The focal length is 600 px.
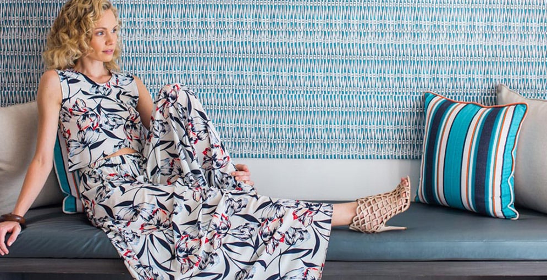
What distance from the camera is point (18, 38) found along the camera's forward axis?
2.66m

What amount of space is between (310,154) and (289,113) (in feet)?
0.68

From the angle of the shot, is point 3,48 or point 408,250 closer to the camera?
point 408,250

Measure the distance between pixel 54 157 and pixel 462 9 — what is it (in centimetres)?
182

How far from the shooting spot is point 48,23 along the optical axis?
265cm

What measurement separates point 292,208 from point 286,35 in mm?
886

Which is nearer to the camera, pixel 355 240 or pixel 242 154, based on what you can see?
pixel 355 240

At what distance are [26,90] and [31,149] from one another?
1.48 feet

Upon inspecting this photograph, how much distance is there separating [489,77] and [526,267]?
0.91 metres

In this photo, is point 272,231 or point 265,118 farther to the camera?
point 265,118

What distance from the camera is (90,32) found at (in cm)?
235

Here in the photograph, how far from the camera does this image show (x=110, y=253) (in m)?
2.07

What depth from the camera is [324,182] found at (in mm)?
2713

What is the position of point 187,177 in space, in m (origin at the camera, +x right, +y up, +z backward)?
(-0.32, -0.14, -2.28)

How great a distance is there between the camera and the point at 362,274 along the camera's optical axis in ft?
6.92

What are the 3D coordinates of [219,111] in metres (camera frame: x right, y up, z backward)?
(-0.24, 0.13, -2.68)

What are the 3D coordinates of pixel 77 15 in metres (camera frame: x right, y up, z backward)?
(-0.76, 0.49, -2.34)

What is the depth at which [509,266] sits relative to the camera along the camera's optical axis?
208cm

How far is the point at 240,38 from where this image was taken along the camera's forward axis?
2.63 metres

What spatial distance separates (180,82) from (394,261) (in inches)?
48.0

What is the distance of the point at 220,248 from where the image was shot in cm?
201
